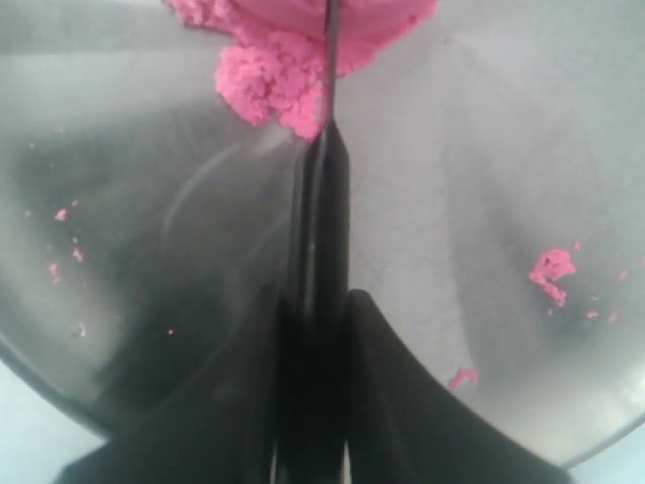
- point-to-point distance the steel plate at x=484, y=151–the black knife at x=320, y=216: 59 millimetres
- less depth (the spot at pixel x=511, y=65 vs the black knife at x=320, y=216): the black knife at x=320, y=216
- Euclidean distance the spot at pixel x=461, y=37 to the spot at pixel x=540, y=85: 28 millimetres
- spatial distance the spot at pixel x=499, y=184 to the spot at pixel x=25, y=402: 135 millimetres
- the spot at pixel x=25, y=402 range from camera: 118 millimetres
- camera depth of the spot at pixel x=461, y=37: 140 millimetres
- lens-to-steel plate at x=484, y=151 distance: 143 millimetres
